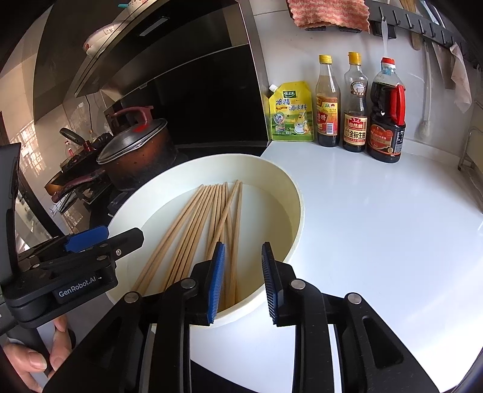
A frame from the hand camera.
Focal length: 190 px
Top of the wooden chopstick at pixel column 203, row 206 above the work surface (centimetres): 3
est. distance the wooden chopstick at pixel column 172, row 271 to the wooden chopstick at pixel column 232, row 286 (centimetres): 9
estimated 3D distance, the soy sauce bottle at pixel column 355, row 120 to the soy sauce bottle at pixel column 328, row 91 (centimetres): 10
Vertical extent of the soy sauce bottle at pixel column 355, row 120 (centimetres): 22
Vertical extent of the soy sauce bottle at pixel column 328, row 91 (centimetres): 23
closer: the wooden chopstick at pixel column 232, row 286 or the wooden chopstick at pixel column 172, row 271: wooden chopstick at pixel column 232, row 286
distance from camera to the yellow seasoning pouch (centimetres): 46
